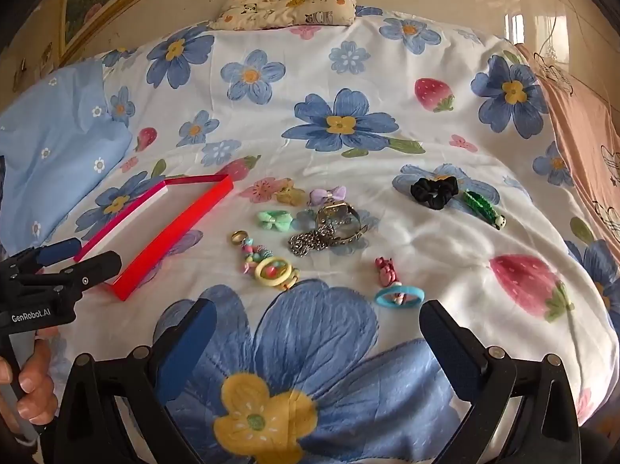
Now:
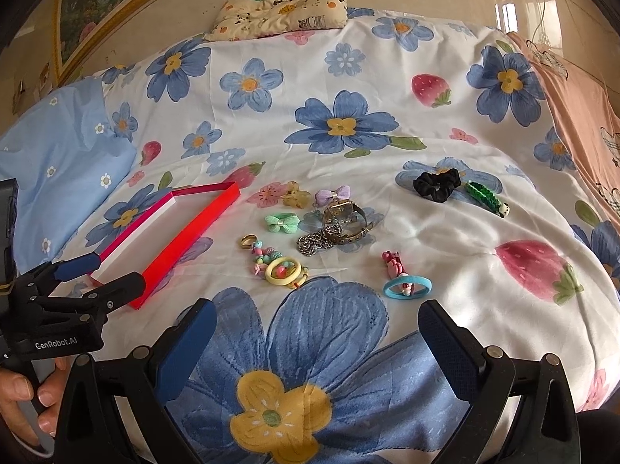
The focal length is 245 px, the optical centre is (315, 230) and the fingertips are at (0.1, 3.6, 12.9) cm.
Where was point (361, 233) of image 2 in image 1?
[354, 236]
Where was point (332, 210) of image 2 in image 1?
[326, 211]
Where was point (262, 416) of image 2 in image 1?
[246, 419]
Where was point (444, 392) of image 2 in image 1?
[431, 405]
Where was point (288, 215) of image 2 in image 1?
[281, 212]
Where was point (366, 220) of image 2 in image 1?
[360, 223]
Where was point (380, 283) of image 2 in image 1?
[371, 290]
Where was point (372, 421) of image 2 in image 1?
[357, 430]
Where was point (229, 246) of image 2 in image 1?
[219, 240]
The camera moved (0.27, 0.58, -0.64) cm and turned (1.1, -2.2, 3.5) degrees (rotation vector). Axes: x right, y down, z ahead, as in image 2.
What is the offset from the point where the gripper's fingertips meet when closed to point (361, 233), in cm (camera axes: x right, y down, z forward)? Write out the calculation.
Match in image 1: (354, 236)
Lens distortion: small
With the camera's turn undone = (354, 236) rotated by (-1.1, 2.2, -3.5) degrees = (364, 238)
Shift in y = 238 - 233 = 5 px, too small to triangulate
Depth by eye ≈ 28.6 cm
Right of the camera = (x - centre x) · depth / focal length = (361 - 315) · 28.6 / 245 = 5.4 cm
Down from the camera = (y - centre y) · depth / focal length = (233 - 230) · 28.6 / 245 = 0.4 cm
From the fingertips = (right, down, depth) - fingertips = (5.4, 0.4, 28.6) - (0.1, 3.6, 12.9) = (5.3, -3.2, 15.7) cm
Is that point where the fingertips would close? no
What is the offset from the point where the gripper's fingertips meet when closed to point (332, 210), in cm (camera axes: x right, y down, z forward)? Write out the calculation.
Match in image 1: (326, 211)
Lens distortion: small
With the camera's turn undone = (326, 211) rotated by (-1.1, 2.2, -3.5) degrees = (334, 215)
Shift in y = 215 - 210 = 5 px, too small to triangulate
Depth by eye ≈ 32.4 cm
Right of the camera = (x - centre x) · depth / focal length = (332 - 315) · 32.4 / 245 = 2.2 cm
Down from the camera = (y - centre y) · depth / focal length = (210 - 230) · 32.4 / 245 = -2.6 cm
From the fingertips = (right, down, depth) - fingertips = (2.2, -2.6, 32.4) - (0.1, 3.6, 12.9) = (2.1, -6.2, 19.5) cm
Is that point where the fingertips would close? no
